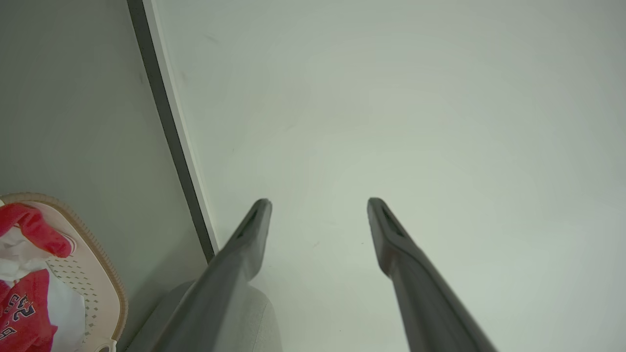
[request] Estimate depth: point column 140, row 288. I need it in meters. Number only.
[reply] 0.621
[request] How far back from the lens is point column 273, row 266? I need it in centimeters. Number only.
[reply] 92.7
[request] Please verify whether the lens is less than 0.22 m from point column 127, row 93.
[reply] nope
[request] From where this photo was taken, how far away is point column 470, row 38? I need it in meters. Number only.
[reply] 0.504
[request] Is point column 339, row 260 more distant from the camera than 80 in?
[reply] nope
